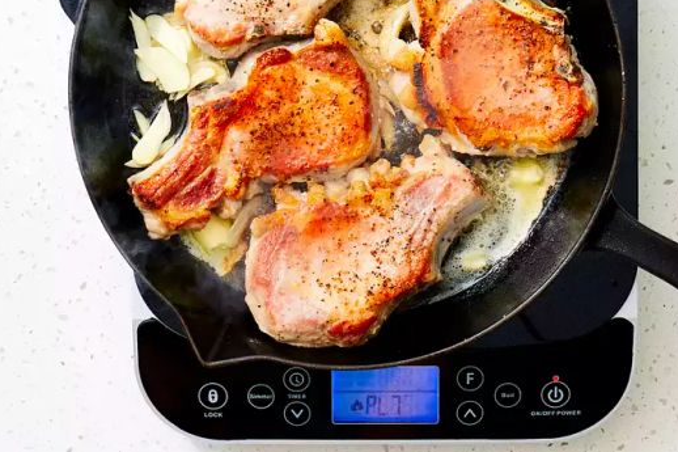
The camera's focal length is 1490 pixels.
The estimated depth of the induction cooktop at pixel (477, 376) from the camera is 873 mm.
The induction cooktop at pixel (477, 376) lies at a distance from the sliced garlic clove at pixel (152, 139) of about 235 mm.
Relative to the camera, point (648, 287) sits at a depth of 897 mm.
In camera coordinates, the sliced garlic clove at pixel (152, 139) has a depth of 868 mm.
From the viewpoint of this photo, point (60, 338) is 915 mm away.
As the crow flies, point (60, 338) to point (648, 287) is 360 mm.
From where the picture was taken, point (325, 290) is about 837 mm away.
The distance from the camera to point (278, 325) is 836 mm.
